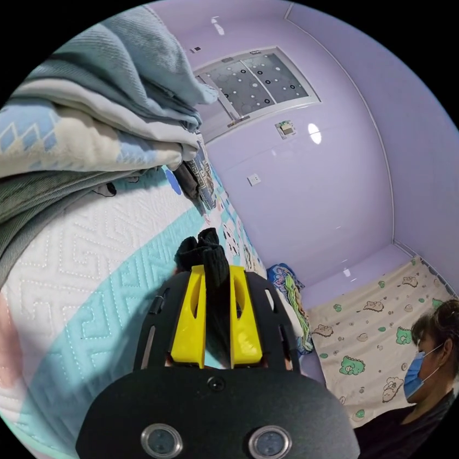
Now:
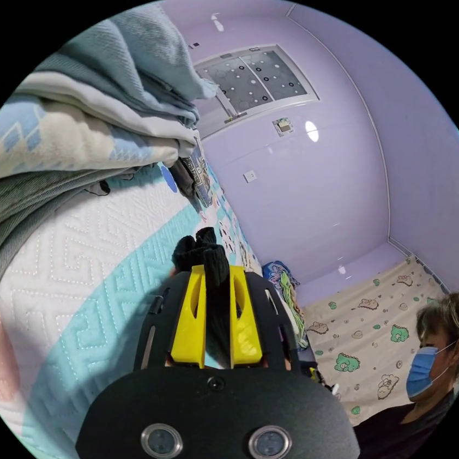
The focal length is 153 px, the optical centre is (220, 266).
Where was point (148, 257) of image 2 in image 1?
[152, 255]
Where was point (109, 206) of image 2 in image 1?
[116, 207]
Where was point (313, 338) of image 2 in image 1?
[318, 341]
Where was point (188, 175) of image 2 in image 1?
[192, 178]
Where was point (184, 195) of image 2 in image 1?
[188, 197]
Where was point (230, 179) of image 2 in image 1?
[234, 182]
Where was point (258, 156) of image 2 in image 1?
[261, 159]
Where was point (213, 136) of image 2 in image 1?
[217, 139]
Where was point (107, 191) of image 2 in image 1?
[114, 192]
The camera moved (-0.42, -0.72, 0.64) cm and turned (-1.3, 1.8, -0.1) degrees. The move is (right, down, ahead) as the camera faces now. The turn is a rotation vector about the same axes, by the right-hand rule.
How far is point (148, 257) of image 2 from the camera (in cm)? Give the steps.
In image 1: (152, 255)
Lens distortion: too large to triangulate
Depth by eye ≈ 20.2 cm
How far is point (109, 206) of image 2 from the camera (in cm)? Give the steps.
In image 1: (116, 207)
Lens distortion: too large to triangulate
Depth by eye ≈ 15.7 cm
